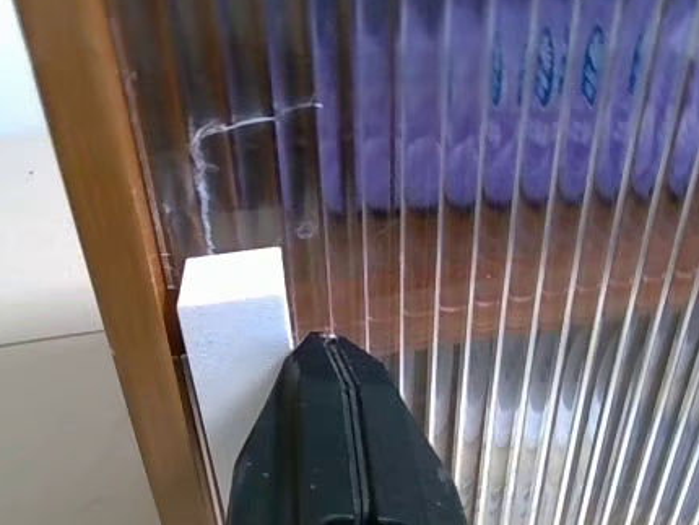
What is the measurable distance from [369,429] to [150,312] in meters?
0.04

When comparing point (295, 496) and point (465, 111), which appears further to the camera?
point (465, 111)

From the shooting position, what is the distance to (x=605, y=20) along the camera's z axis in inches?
3.89

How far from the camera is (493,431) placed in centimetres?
13.6

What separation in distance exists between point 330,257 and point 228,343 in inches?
1.02

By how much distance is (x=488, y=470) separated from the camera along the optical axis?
0.463 ft

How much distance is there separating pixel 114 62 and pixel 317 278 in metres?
0.05

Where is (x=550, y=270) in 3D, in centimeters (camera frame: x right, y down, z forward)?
(3.6, 0.2, 12.0)

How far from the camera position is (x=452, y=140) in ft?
0.34

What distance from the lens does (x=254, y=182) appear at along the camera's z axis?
0.10 m

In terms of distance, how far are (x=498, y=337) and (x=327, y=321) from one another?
1.32 inches

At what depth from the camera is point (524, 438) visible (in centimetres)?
13.8

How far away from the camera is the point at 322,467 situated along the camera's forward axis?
7.0cm

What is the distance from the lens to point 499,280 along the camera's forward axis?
0.12 m

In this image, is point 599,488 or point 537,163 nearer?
point 537,163

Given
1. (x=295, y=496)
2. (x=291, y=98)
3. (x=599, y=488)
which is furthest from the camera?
(x=599, y=488)

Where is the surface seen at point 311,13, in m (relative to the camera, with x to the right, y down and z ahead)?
(-0.005, -0.035, 0.092)

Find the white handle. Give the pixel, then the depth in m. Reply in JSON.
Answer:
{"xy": [234, 321], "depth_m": 0.094}
